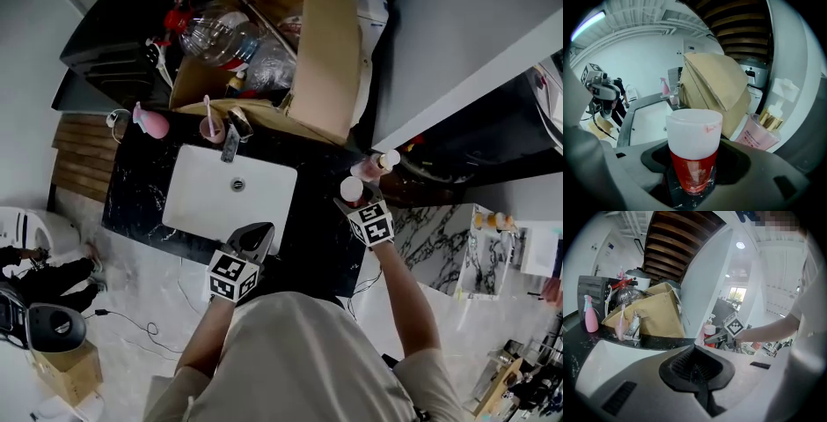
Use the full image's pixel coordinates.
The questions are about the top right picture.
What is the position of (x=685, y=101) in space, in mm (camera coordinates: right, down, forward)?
(-83, -36, 466)

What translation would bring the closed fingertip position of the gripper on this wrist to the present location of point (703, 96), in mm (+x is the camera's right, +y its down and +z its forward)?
(39, -96, 154)

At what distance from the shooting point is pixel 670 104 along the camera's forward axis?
1.649 feet

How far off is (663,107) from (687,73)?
43.9cm

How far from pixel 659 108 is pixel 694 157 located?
616mm

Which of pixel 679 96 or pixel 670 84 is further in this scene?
pixel 670 84

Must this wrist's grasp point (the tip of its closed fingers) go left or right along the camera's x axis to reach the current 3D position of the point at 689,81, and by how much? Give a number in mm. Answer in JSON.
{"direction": "left", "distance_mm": 25}

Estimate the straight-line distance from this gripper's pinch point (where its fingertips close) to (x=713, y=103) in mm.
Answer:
181

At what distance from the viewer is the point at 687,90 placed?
370 millimetres

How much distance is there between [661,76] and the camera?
1959 mm

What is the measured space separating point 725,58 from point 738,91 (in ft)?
0.846

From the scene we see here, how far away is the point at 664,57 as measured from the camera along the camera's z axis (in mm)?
1698

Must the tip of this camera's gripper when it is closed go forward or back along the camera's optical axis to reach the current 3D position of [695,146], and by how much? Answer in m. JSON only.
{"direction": "back", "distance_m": 0.058}

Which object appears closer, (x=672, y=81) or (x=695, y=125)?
(x=695, y=125)

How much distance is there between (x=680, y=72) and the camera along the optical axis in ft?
2.292

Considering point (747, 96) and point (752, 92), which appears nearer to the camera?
point (747, 96)

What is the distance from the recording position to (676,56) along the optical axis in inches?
75.14

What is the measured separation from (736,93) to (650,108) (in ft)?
2.188

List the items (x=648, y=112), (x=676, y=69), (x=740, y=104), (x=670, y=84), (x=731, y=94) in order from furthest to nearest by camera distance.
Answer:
(x=670, y=84)
(x=676, y=69)
(x=648, y=112)
(x=740, y=104)
(x=731, y=94)

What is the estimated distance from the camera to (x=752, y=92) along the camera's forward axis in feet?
1.756

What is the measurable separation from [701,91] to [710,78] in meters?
0.072

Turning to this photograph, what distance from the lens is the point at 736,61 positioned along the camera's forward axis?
5.215ft

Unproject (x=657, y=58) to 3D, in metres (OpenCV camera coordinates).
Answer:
(-1.305, -1.657, 1.575)

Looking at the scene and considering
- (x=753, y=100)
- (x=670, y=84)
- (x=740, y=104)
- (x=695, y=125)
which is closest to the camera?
(x=695, y=125)

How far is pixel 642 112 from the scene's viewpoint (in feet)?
1.529

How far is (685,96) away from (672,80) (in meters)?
0.703

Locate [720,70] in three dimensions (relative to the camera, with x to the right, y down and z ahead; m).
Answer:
(0.105, -0.158, 0.235)
